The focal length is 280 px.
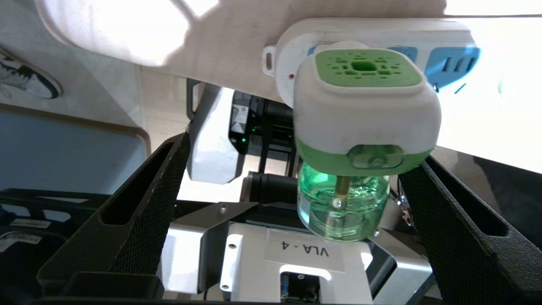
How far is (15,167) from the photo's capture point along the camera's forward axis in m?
0.986

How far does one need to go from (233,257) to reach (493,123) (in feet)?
1.024

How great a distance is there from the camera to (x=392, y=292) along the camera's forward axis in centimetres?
39.2

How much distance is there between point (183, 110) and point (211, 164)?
31.3 cm

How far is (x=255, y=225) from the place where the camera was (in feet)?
1.198

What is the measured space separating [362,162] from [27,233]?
16.14 inches

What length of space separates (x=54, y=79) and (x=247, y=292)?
1.209 m

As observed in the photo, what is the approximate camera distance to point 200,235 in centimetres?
34.2

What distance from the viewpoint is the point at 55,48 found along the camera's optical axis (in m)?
0.997

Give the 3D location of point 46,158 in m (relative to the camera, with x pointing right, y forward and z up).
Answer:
(-0.825, 1.028, -0.009)

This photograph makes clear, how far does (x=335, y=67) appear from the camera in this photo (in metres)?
0.100

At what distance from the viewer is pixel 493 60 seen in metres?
0.145

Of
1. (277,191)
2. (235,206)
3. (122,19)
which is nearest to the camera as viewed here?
(122,19)

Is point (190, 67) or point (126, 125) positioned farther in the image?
point (126, 125)

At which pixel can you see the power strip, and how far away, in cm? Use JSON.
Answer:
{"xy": [381, 33], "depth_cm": 14.1}

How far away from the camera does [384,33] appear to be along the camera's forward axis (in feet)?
0.463

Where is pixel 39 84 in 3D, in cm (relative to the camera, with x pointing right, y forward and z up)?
(-87.1, 105.3, 27.1)

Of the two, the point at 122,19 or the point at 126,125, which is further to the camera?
the point at 126,125
